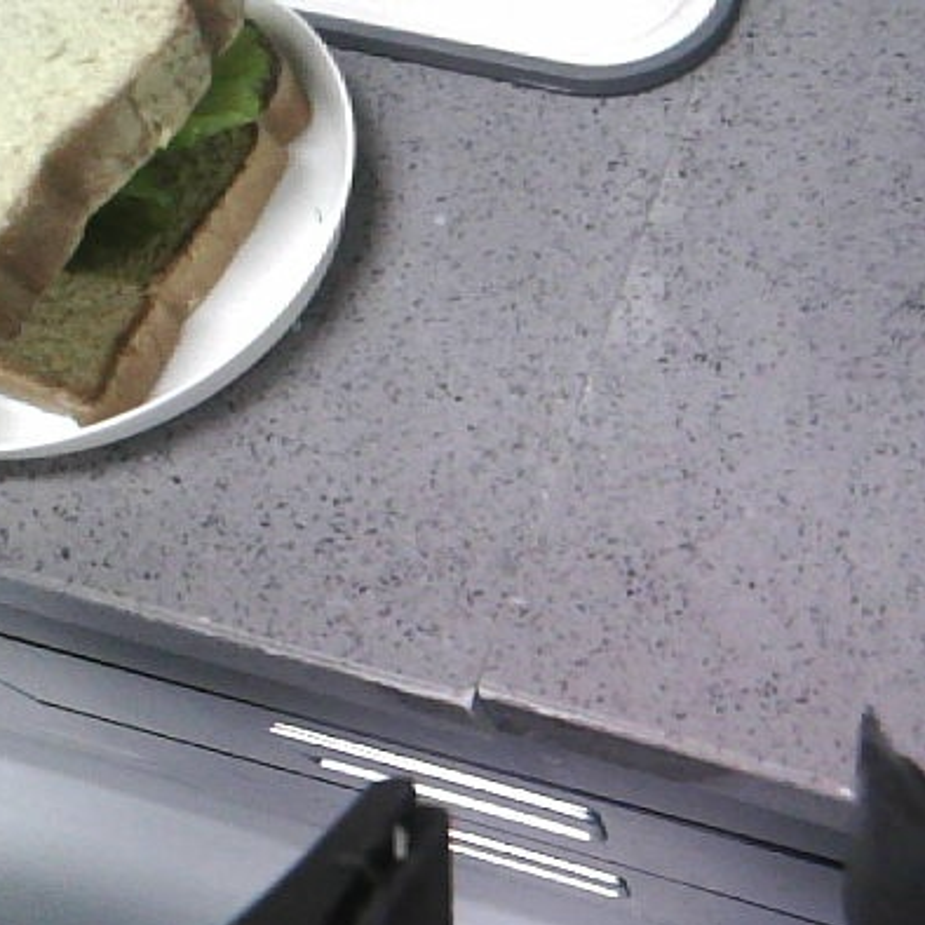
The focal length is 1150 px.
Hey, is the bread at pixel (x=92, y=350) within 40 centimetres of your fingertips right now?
yes
